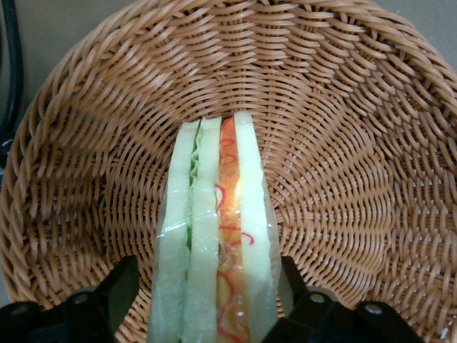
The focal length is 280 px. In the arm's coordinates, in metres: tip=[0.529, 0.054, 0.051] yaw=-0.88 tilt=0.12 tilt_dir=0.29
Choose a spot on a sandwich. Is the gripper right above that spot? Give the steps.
Sandwich: pixel (215, 250)
Going straight down, the gripper lands at: (209, 263)
Offset right in the picture ≈ 0.003 m
Offset up in the picture ≈ 0.023 m
Picture right, in the arm's axes = (cos(yaw), sin(yaw)) = (cos(-0.88), sin(-0.88)) = (0.637, -0.771)
Picture up, in the arm's axes = (-sin(yaw), cos(yaw)) = (0.771, 0.637)
Move = offset right * picture right + offset up * picture up = 0.003 * (0.637, -0.771) + 0.023 * (0.771, 0.637) = (0.020, 0.012) m
Goal = tip + move = (0.529, 0.054) + (0.020, 0.012) = (0.549, 0.066) m
Distance to move = sqrt(0.020^2 + 0.012^2) = 0.023 m
Lined up (within 0.02 m)? 0.023 >= 0.02, so no
